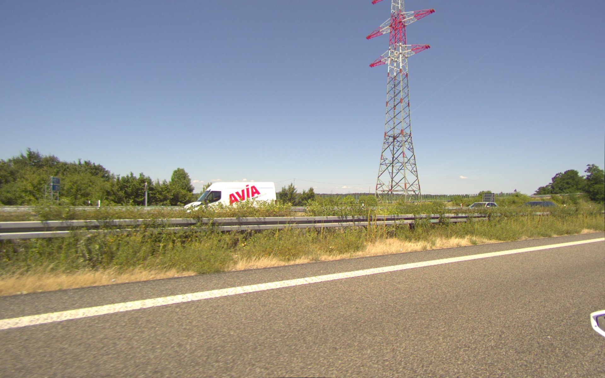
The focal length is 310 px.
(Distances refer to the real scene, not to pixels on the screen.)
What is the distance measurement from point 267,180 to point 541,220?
15.3m

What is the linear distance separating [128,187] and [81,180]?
7.13m

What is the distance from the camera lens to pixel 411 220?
1082 centimetres

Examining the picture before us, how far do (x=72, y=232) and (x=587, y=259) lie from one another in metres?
11.3

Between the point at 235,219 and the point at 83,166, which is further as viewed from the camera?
the point at 83,166

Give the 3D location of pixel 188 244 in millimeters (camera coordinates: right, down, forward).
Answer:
(-2626, 1149, 7002)

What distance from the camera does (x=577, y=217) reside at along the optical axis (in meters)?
15.6

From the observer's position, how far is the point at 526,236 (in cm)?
1121

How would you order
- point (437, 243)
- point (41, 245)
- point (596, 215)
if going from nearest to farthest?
point (41, 245) < point (437, 243) < point (596, 215)

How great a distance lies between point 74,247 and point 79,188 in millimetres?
40261

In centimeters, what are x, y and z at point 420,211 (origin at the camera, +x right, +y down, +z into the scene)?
(411, 69, 1106)

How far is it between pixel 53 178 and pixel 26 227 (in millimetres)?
35067

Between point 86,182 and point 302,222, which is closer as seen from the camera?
point 302,222

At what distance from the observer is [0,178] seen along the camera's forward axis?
36.7 metres

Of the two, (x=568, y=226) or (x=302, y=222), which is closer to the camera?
(x=302, y=222)

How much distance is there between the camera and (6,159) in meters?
41.0

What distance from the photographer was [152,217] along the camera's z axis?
6.64m

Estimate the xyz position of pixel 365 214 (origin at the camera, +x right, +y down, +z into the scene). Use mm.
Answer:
(1859, 689, 9536)

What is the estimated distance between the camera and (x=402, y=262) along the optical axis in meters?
6.50

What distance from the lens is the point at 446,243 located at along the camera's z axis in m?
9.21

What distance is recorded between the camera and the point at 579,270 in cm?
621

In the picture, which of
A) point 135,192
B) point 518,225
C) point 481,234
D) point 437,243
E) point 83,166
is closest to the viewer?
point 437,243

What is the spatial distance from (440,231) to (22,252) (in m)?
11.1
